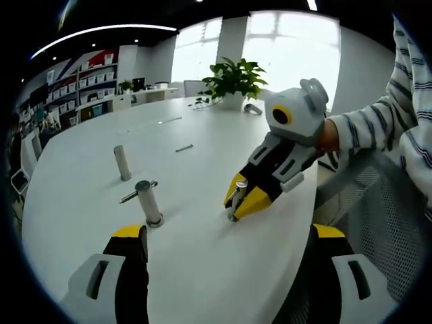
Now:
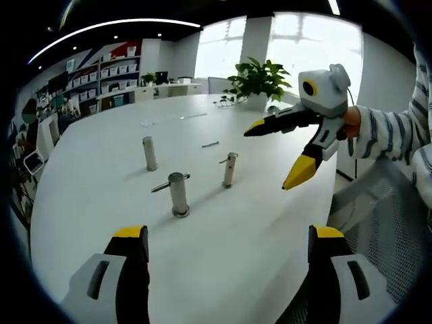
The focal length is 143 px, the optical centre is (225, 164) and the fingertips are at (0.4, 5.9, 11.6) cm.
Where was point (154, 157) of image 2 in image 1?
[126, 166]
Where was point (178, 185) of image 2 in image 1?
[146, 194]
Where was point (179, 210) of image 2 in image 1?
[152, 219]
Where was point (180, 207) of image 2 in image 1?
[153, 216]
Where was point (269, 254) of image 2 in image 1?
[253, 257]
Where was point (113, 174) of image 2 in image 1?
[90, 187]
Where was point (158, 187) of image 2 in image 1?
[126, 197]
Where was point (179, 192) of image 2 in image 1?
[148, 200]
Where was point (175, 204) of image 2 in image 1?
[147, 214]
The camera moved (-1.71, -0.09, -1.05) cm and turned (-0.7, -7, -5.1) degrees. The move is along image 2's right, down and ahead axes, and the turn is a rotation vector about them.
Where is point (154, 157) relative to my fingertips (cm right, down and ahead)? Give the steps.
Match in image 1: (126, 166)
Lens distortion: too large to triangulate
Estimated depth ≈ 24.7 cm
Right of the camera ≈ -13.7 cm
Down from the camera ≈ -1.3 cm
From the fingertips = (right, down, depth) − fingertips = (-13.7, -1.3, 24.7) − (0.4, 5.9, 11.6) = (-14.1, -7.2, 13.1) cm
Would closing now pinch that exact spot? no
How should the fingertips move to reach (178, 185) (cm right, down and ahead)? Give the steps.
Match in image 1: (146, 194)
Lens distortion: too large to triangulate
Estimated depth ≈ 15.4 cm
Right of the camera ≈ -5.3 cm
Down from the camera ≈ 2.4 cm
From the fingertips = (right, down, depth) − fingertips = (-5.3, 2.4, 15.4) − (0.4, 5.9, 11.6) = (-5.7, -3.5, 3.8) cm
Would closing now pinch that exact spot? no
